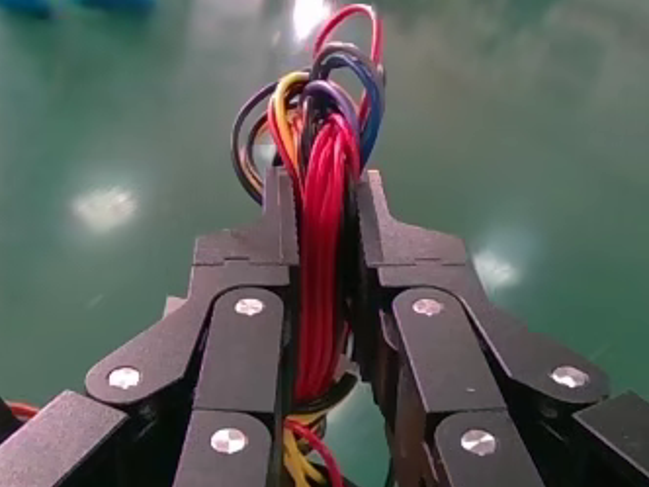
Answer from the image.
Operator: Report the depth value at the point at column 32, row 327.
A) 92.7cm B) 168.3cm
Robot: B
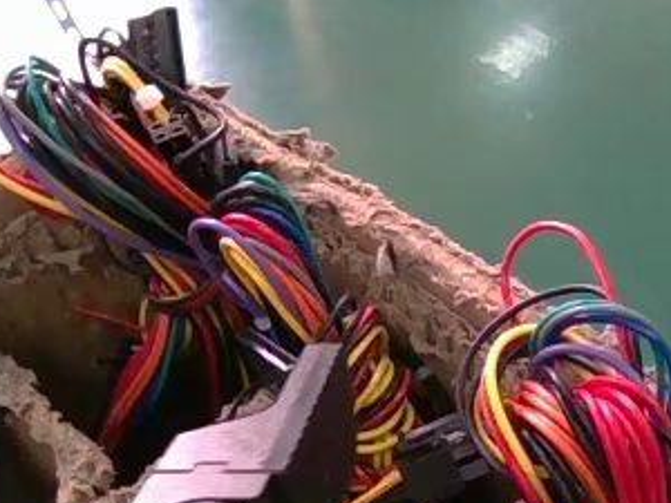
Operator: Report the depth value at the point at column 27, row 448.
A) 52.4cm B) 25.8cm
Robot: B
